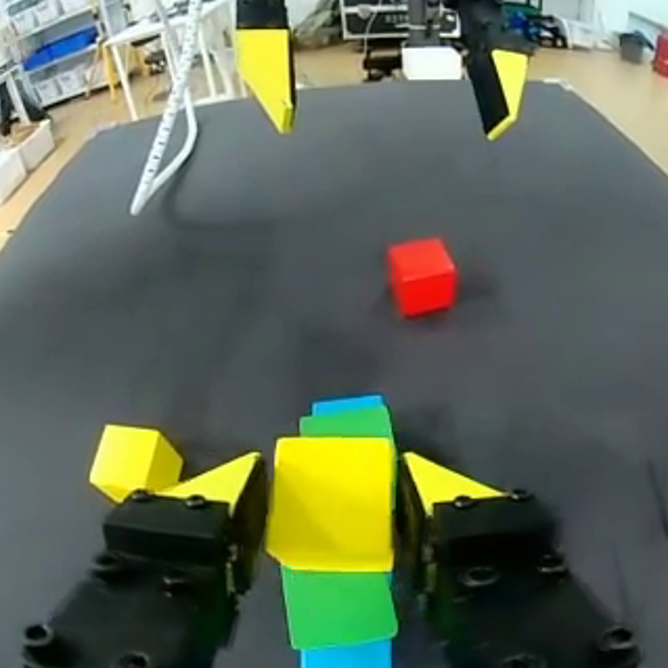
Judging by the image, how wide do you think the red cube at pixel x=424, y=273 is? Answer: 3.6 centimeters
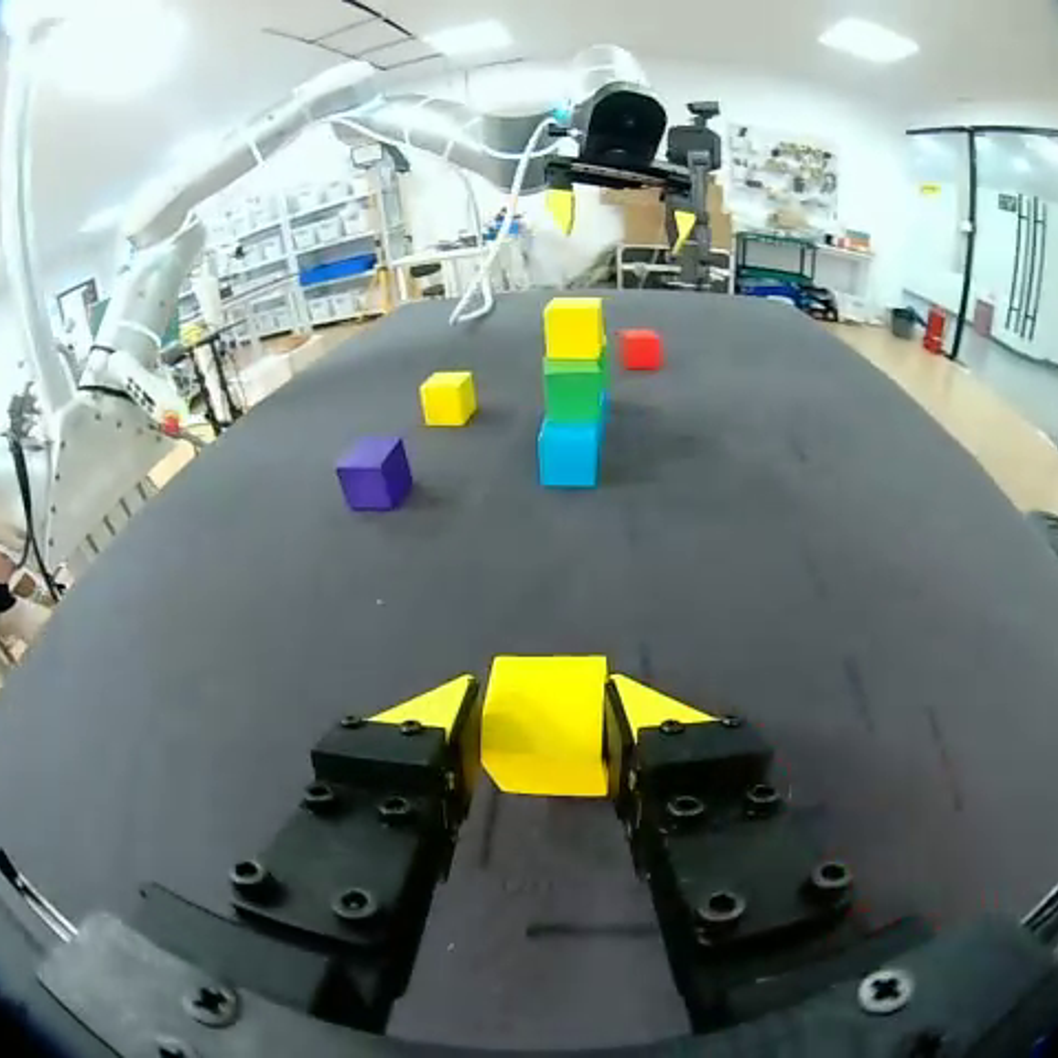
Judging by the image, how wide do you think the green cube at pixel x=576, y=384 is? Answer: 3.1 centimeters
